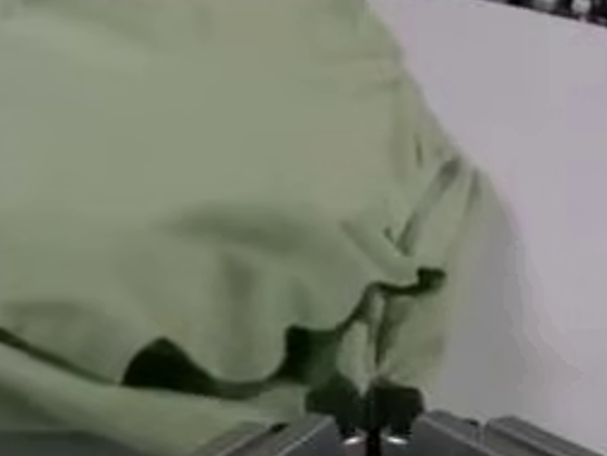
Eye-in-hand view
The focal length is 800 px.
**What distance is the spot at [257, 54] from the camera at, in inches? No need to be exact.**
19 inches.

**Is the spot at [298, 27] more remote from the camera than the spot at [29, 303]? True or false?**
True.

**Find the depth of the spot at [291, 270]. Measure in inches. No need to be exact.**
11 inches.

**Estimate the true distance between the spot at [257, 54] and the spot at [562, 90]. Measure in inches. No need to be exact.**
8 inches.

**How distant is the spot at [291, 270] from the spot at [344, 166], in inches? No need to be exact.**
4 inches.

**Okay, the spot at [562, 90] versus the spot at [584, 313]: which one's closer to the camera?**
The spot at [584, 313].

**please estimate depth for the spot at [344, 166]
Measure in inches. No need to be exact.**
15 inches.

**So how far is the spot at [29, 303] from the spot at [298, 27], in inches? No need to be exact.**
11 inches.

